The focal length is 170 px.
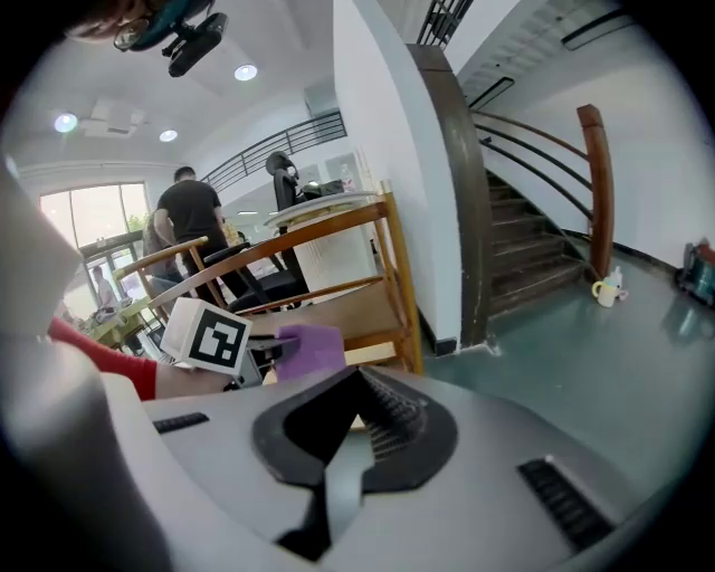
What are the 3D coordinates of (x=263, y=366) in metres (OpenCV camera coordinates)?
(-0.128, 0.110, 0.195)

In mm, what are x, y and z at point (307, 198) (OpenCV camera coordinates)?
(-294, -496, 888)

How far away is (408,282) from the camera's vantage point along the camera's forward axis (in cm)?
27.5

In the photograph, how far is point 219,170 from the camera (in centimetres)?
316.8

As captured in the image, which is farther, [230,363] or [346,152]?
[346,152]

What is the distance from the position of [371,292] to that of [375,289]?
16 mm

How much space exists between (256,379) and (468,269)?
0.653 meters

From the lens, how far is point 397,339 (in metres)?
0.304

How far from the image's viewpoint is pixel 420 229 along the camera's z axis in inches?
23.45

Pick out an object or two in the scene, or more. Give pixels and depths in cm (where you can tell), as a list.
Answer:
- cloth [310, 350]: 28.2 cm
- standing person [191, 218]
- staircase [525, 245]

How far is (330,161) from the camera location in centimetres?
336.0

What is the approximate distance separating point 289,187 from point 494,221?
139.8cm

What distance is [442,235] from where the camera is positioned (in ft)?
1.651

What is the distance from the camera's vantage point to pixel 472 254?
0.516 metres

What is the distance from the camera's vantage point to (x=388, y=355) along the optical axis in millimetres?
688

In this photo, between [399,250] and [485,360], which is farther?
[485,360]

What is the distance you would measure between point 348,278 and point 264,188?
4.423 metres

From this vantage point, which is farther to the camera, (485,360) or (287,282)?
(287,282)
